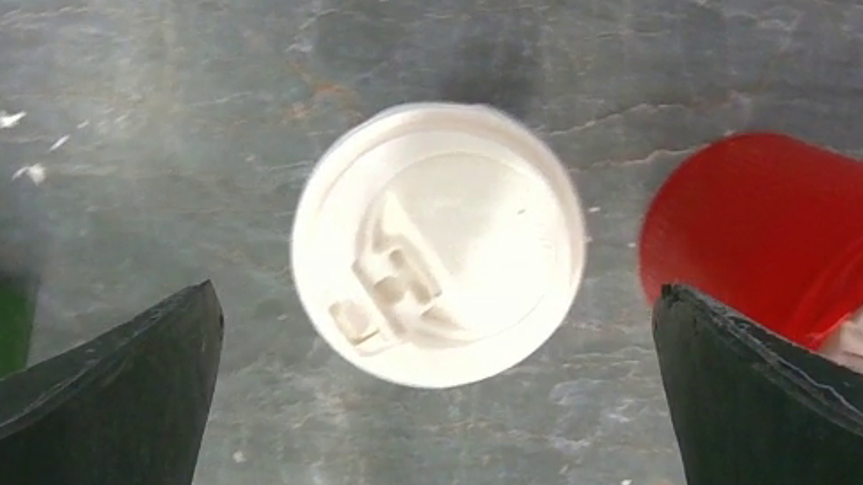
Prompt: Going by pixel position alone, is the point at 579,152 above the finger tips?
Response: Yes.

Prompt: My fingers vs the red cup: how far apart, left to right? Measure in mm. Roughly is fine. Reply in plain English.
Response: 114 mm right, more or less.

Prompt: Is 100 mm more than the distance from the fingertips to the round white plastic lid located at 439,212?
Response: Yes

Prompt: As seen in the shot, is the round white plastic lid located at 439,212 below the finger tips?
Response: No.

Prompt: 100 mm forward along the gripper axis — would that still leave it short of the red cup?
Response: No

